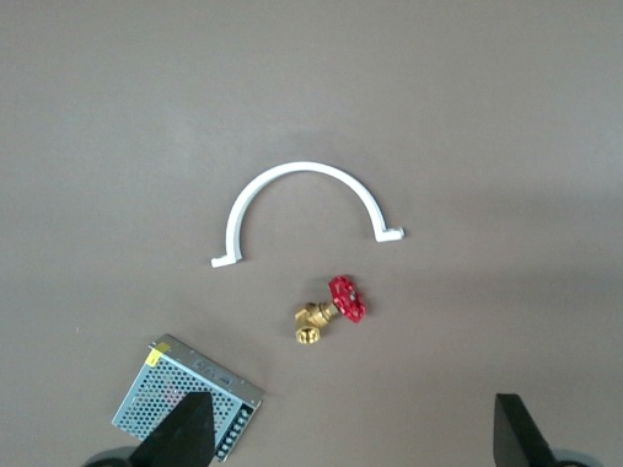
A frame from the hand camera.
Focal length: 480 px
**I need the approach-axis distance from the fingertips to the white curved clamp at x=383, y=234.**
32.5 centimeters

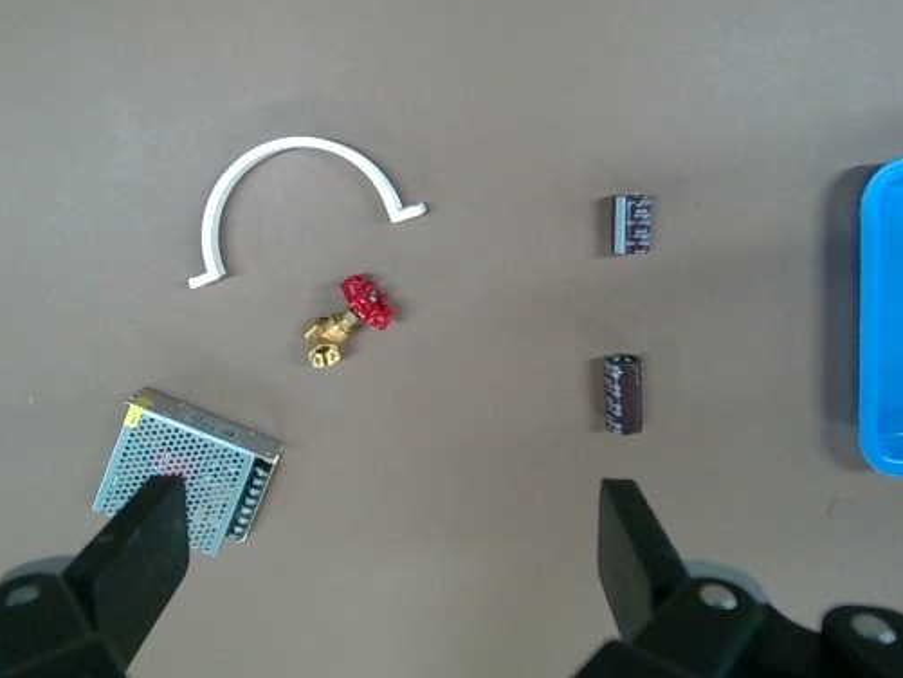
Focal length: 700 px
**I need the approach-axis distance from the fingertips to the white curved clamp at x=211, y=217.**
40.3 centimeters

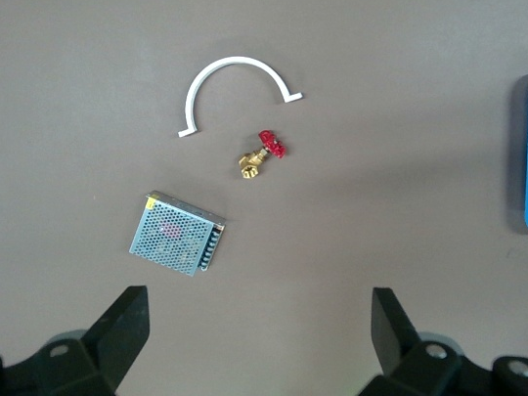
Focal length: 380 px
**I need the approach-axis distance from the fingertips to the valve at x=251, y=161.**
42.6 centimeters

